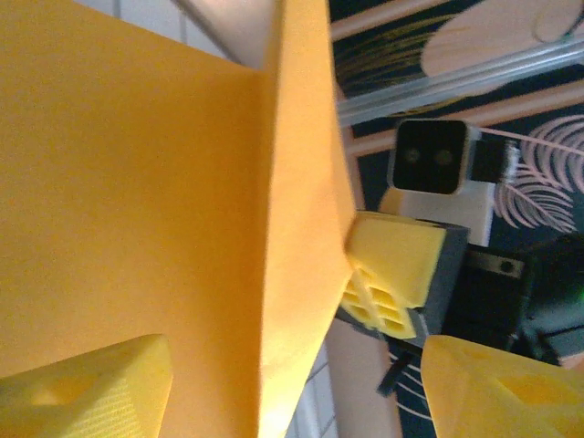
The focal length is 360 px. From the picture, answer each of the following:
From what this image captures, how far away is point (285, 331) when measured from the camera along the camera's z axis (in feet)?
0.429

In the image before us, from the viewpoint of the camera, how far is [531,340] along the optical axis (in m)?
0.230

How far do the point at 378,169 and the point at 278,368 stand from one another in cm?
71.1

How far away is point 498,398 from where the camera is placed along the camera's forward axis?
0.201 feet

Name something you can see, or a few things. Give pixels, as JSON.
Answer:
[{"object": "paper", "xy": [137, 182]}]

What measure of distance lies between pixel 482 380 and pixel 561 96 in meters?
0.836

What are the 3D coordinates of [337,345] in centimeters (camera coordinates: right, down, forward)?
(9.7, 25.9, 75.1)

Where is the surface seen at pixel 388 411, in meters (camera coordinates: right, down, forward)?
(0.195, 0.381, 0.715)

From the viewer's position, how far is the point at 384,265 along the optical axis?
135 mm

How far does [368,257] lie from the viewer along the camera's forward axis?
13.5 cm

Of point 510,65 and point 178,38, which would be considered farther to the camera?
point 510,65

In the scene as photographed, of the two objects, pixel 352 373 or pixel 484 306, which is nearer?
pixel 484 306

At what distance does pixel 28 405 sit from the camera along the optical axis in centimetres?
6.1

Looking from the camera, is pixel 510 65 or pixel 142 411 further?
pixel 510 65

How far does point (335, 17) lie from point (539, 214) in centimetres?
52.1

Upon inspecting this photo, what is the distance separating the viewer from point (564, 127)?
2.237 feet

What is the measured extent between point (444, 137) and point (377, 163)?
61.3cm

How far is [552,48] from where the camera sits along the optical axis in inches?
26.15
